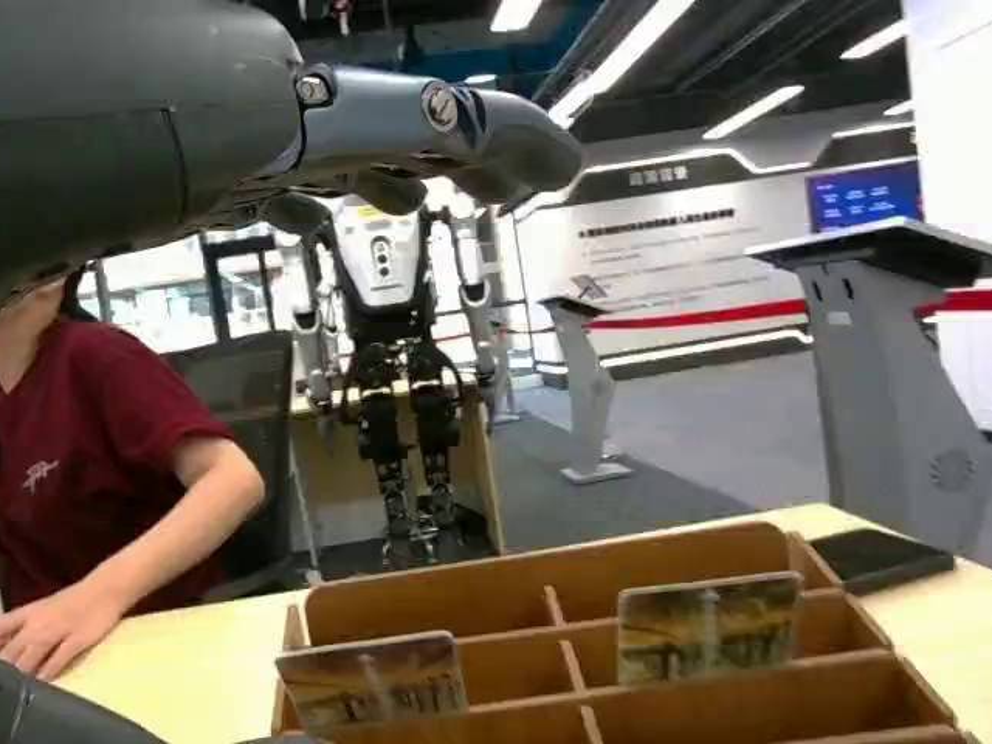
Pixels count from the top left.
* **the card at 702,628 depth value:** 0.197 metres.
